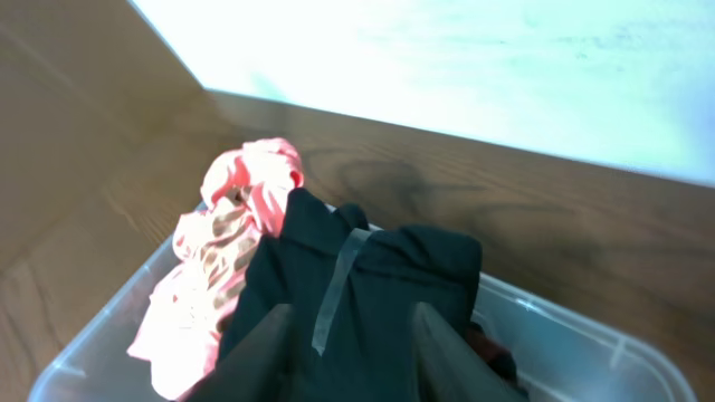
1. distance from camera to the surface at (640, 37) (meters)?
0.259m
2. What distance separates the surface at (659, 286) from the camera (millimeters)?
289mm
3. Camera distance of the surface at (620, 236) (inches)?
12.7in
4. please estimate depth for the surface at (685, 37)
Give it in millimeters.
244mm
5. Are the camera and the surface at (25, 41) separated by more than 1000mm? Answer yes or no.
No
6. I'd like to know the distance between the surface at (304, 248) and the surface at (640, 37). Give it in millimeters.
284mm
